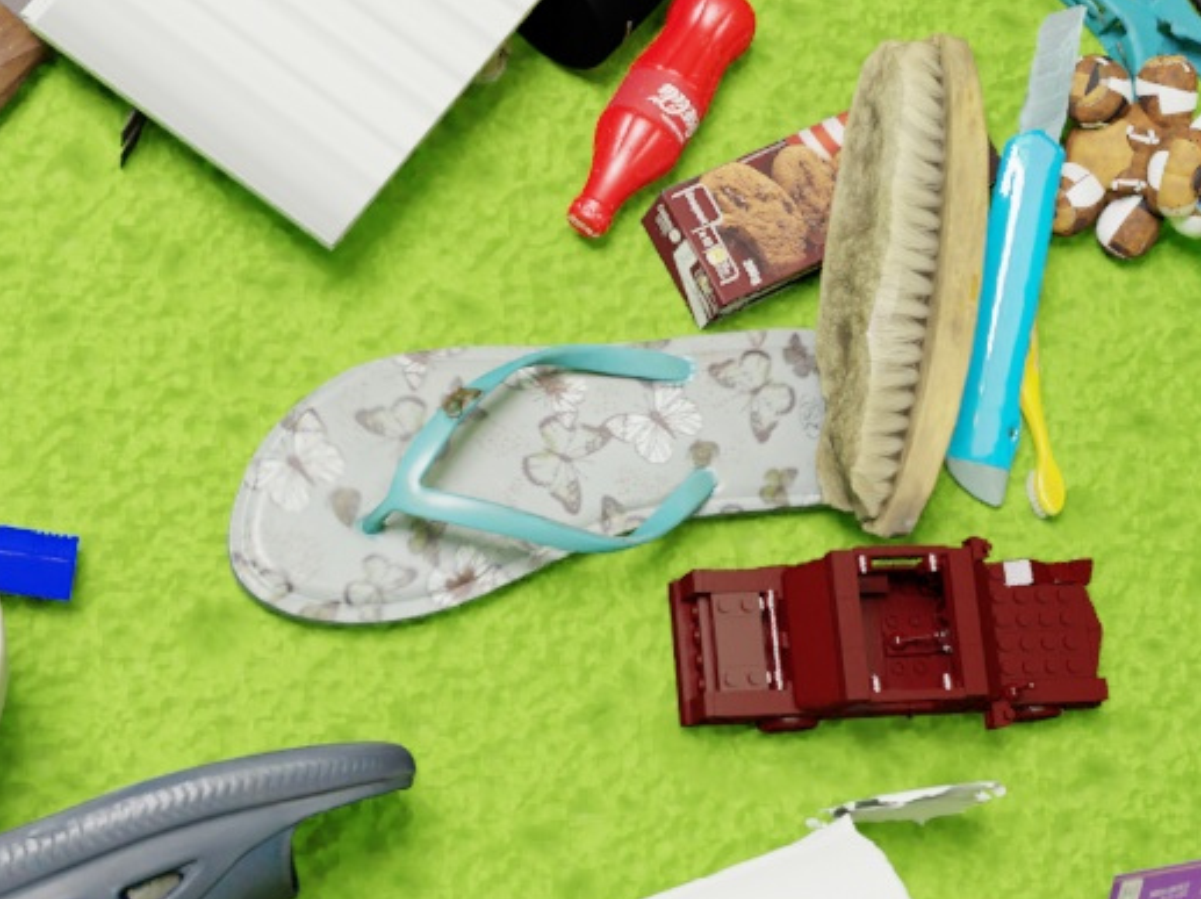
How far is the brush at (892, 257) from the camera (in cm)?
81.1
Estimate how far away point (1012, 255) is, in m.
0.851
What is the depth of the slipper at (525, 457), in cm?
79.6
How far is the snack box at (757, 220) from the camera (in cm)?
86.1
